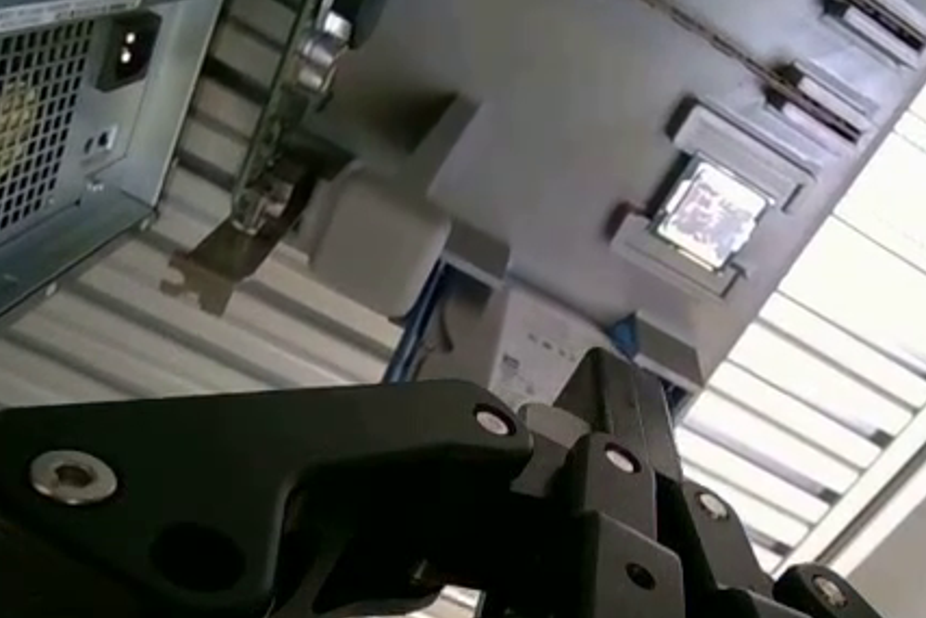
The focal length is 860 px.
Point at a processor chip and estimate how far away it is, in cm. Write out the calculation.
Position in the image: (712, 215)
Endpoints: (685, 252), (736, 176)
Apparent size = √((736 − 685)² + (252 − 176)²) = 92 px
Actual size ≈ 3.5 cm
Distance = focal length × actual size ÷ apparent size = 860 × 3.5 ÷ 92 = 32.7 cm
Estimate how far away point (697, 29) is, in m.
0.312
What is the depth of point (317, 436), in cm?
9.1
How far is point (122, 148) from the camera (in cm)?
32.7
